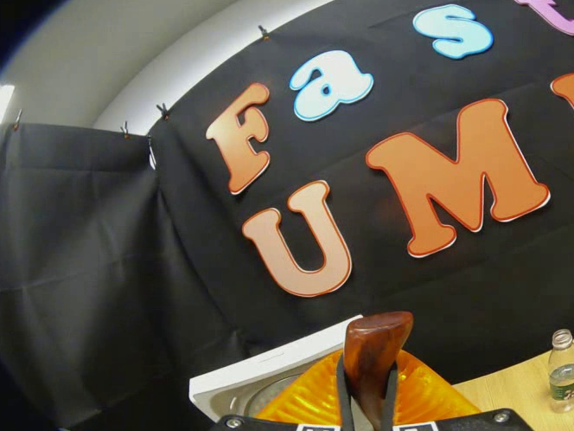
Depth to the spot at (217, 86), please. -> 35.7 in or so.
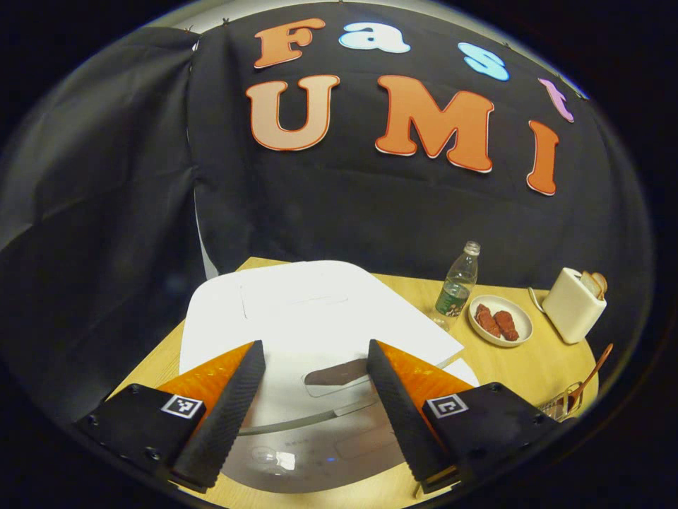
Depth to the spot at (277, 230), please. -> 30.1 in or so.
